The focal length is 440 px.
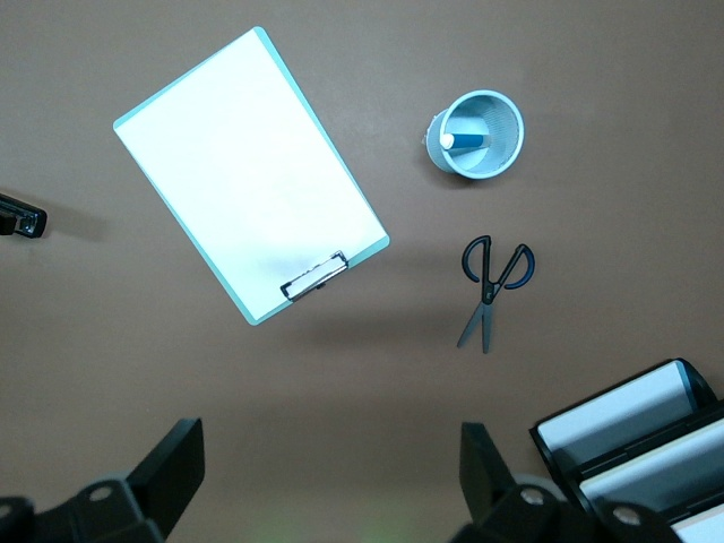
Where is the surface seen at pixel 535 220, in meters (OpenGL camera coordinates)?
(0.226, 0.071, -0.578)

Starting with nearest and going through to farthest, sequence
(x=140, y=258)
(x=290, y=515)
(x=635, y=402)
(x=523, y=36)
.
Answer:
1. (x=523, y=36)
2. (x=140, y=258)
3. (x=635, y=402)
4. (x=290, y=515)

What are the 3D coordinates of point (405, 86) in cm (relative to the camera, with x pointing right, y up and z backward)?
(5.0, 23.2, -54.0)

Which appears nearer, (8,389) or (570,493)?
(570,493)

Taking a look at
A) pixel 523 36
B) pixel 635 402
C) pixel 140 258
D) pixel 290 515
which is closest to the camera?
pixel 523 36

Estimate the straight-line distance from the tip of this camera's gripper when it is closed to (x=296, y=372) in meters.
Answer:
0.464

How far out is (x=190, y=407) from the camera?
2.032 ft

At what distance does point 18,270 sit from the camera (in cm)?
57.2

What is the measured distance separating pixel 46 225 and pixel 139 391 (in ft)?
0.830

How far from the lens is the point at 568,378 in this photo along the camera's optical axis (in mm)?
625

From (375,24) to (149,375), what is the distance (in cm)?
54.8

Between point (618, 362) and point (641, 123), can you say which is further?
point (618, 362)

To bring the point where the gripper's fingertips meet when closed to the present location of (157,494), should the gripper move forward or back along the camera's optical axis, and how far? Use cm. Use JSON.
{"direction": "back", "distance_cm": 4.7}

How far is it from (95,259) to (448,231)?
467 millimetres

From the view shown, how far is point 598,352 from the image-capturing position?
61.9 cm

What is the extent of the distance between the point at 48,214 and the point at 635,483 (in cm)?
80.5

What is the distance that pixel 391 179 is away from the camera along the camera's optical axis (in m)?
0.563

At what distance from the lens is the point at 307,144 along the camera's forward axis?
21.61 inches

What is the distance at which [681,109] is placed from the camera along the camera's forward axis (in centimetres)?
55.4

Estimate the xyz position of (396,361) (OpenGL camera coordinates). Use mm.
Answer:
(44, -123, -613)

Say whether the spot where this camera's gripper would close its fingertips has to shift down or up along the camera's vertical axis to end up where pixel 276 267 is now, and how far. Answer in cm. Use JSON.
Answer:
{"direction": "up", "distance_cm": 6.8}

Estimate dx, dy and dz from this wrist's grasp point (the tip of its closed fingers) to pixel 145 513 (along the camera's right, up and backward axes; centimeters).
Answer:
(-4.6, -0.2, 5.2)

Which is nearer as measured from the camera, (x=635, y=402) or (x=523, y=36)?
(x=523, y=36)

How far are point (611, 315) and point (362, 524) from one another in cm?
48.1

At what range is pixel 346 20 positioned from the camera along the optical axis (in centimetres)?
52.3

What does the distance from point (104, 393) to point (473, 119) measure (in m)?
0.620

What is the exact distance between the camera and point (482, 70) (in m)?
0.538
